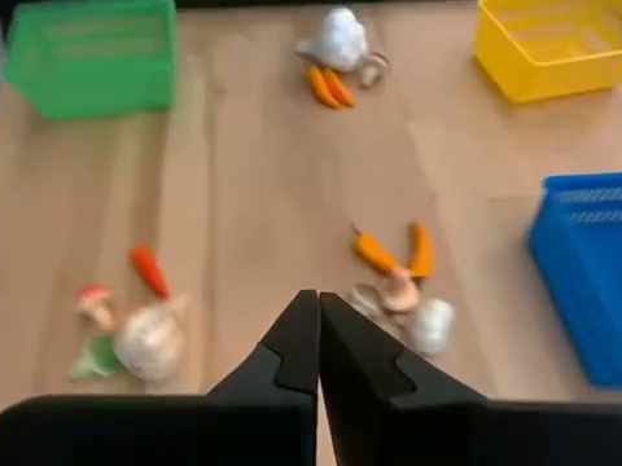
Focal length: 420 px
i need the depth for point (553, 152)
=> 41 cm.
i need the depth for point (521, 202)
=> 37 cm.
From the camera, how far is point (542, 312)?
=> 32 cm.
At what distance from the camera does point (112, 188) appear?
=> 36 cm.
Estimate how far from the lens point (140, 79) is.
=> 38 cm.
Measure the straight-line distance from point (140, 79) to point (66, 52).
=> 13 cm.
